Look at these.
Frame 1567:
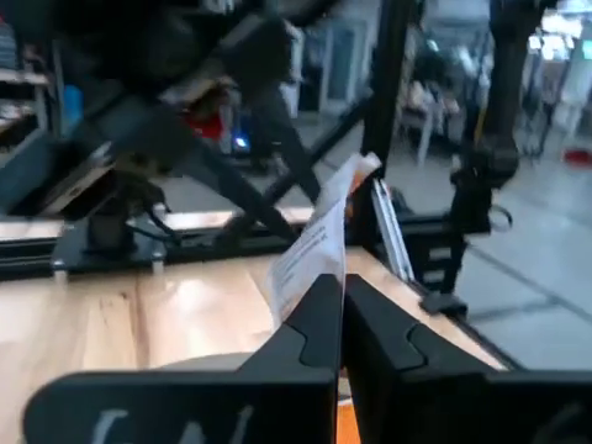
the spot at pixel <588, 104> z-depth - 455 cm
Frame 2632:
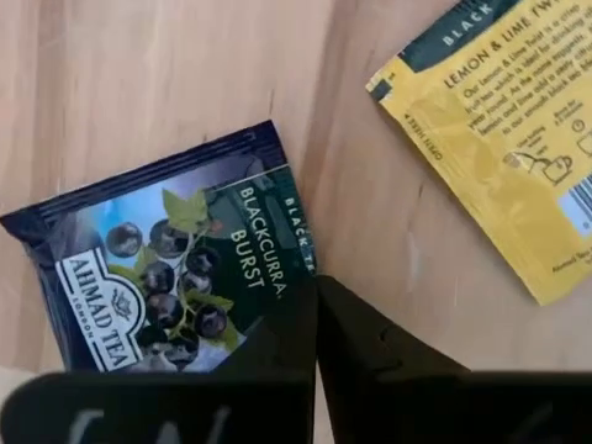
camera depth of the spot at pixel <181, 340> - 10 cm
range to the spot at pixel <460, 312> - 10 cm
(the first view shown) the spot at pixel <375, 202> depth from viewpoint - 60 cm
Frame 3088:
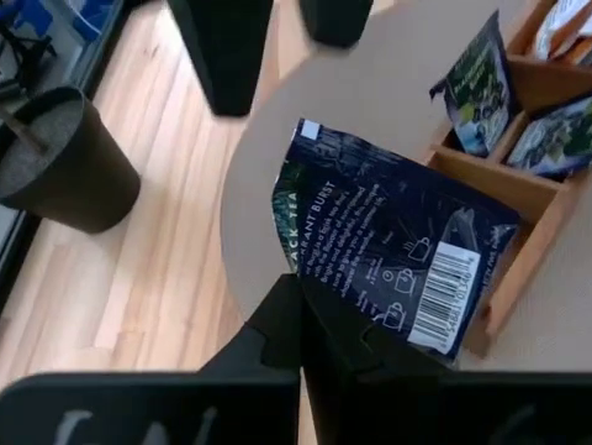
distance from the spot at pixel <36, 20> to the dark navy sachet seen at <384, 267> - 352 cm
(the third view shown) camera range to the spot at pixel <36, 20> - 271 cm
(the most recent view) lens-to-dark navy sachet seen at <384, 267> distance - 11 cm
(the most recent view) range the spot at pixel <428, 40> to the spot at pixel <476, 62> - 14 cm
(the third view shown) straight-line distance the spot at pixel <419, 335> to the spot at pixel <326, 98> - 28 cm
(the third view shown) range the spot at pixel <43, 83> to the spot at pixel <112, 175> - 285 cm
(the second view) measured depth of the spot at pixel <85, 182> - 10 cm
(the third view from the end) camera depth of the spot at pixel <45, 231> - 56 cm
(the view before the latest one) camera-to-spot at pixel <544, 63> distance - 9 cm
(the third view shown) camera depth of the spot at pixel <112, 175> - 34 cm
